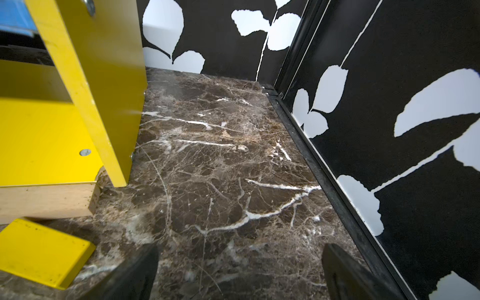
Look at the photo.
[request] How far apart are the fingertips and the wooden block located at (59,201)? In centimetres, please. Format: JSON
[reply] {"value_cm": 16.2}
